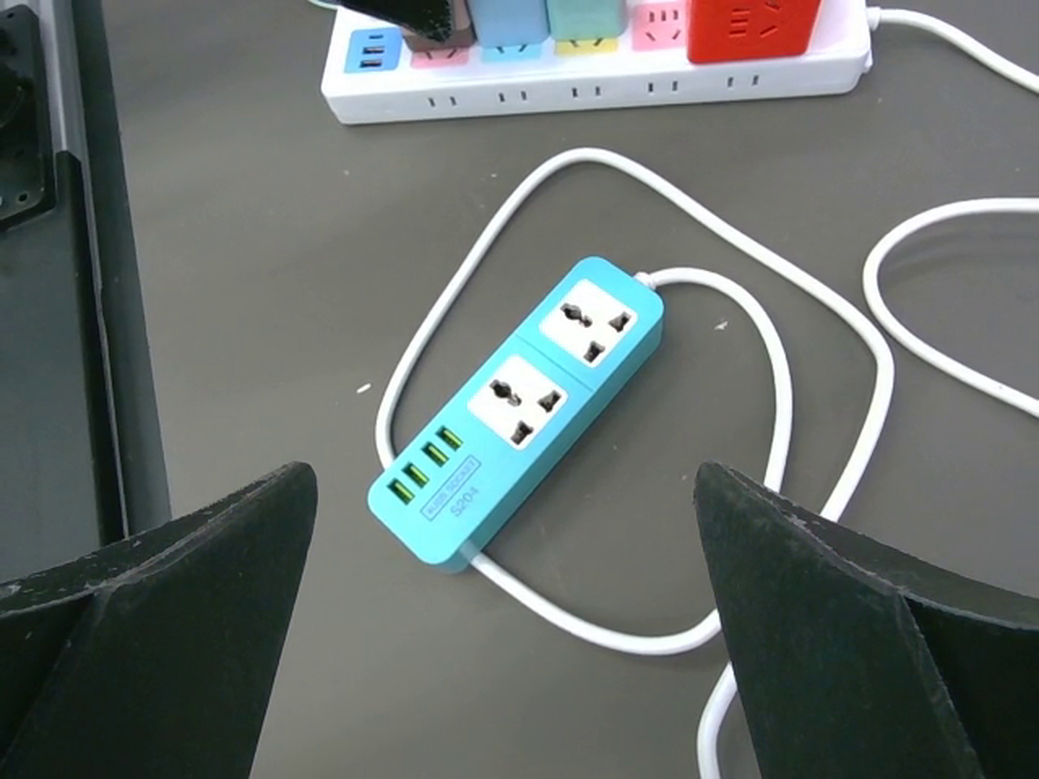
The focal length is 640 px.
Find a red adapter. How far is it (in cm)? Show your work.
Location: (731, 31)
Opposite edges: (689, 31), (810, 31)
Apparent size = 810 - 689 = 121 px
Real size ≈ 5.8 cm
Depth = focal length × real size / apparent size = 640 × 5.8 / 121 = 30.7 cm
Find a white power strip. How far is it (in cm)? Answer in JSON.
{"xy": [625, 72], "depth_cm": 34.2}
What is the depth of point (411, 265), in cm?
35.7
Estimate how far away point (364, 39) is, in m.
0.379
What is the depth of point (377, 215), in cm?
37.2
